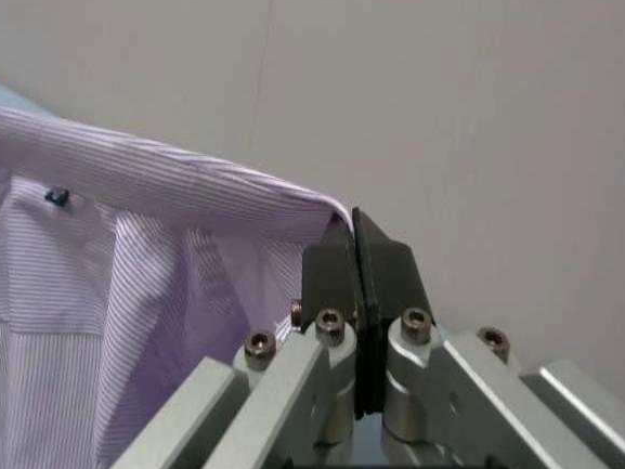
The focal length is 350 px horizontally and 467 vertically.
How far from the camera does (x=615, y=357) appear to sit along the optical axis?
0.520 m

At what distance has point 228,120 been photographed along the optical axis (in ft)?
2.313

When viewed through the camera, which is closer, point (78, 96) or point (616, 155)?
point (616, 155)

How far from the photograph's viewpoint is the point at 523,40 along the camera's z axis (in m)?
0.501

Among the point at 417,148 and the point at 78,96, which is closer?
the point at 417,148

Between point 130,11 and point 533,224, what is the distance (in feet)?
2.729

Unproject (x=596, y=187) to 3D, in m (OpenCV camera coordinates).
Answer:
(0.408, -0.050, 0.496)

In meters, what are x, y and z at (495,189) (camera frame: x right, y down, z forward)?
(0.287, -0.053, 0.545)

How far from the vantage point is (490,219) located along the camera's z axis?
21.84 inches

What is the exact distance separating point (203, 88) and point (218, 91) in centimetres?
3.7

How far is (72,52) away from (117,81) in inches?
5.75

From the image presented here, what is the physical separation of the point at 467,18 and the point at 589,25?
0.157 metres

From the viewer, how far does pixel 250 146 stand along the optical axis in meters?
0.695

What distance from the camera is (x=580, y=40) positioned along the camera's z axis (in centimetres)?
47.7

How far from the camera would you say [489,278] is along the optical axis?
0.569 metres

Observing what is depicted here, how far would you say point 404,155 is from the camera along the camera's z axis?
58.9 cm
